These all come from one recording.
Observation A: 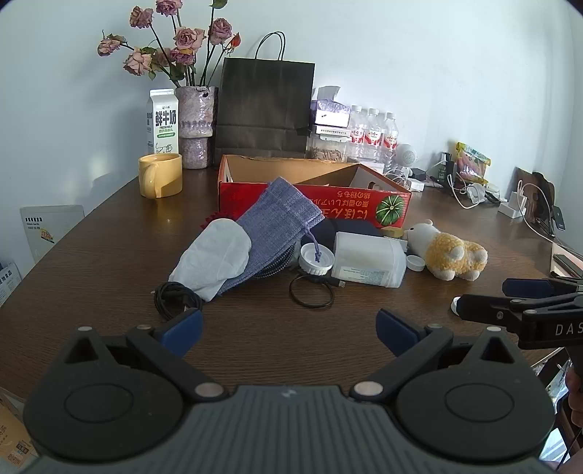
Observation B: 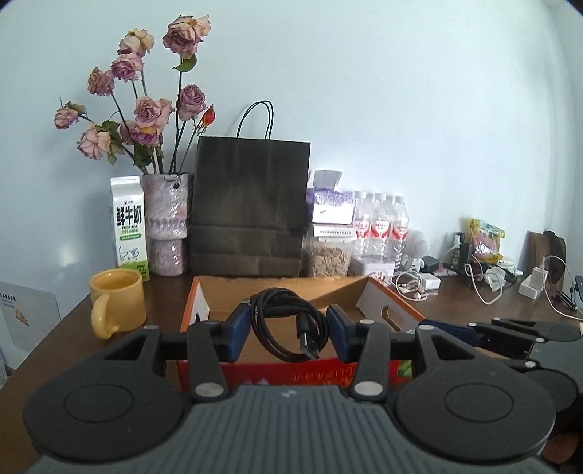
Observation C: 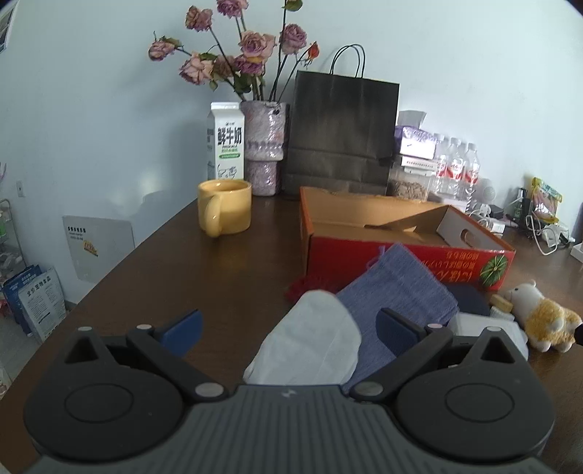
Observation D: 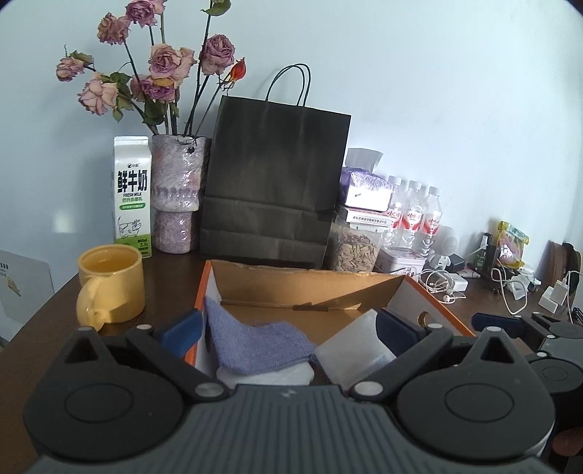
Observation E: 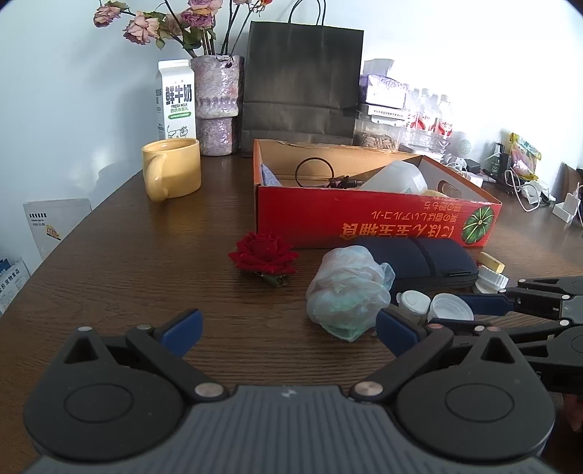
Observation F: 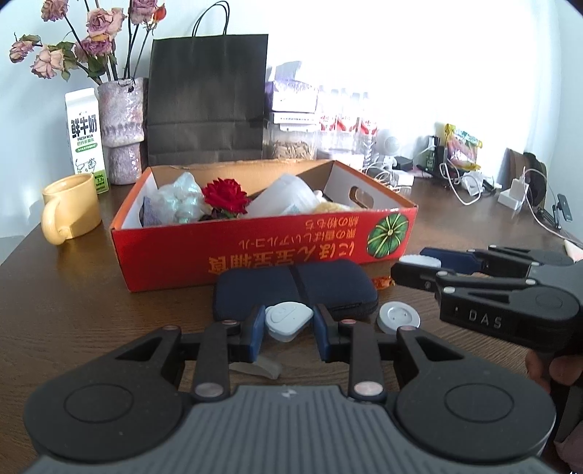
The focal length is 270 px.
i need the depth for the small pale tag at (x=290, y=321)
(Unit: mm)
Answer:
The depth is 131 mm.
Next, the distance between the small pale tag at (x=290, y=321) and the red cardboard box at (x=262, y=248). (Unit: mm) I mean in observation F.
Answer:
Around 132 mm.
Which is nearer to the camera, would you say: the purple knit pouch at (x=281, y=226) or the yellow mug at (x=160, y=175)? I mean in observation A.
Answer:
Going with the purple knit pouch.
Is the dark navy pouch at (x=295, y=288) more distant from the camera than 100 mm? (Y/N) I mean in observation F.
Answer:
Y
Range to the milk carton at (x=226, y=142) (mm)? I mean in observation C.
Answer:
574 mm, roughly.
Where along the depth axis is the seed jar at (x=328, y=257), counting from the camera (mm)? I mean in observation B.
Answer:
I'd estimate 632 mm.
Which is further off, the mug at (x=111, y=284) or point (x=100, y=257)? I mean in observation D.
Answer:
Point (x=100, y=257) is the more distant one.
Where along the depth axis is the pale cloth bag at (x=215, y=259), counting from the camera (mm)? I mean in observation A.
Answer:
Roughly 282 mm from the viewpoint.
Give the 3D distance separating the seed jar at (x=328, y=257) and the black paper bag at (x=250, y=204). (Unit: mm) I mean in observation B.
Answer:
I'd say 216 mm.
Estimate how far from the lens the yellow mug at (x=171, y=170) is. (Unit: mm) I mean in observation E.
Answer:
It's about 358 mm away.
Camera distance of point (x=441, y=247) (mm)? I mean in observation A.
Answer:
It's about 316 mm away.
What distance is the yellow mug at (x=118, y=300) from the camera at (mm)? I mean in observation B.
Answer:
344 mm, roughly.
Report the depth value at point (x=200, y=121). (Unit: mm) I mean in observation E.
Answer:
Roughly 556 mm.
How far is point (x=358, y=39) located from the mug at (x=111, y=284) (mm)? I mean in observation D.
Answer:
They're about 698 mm apart.
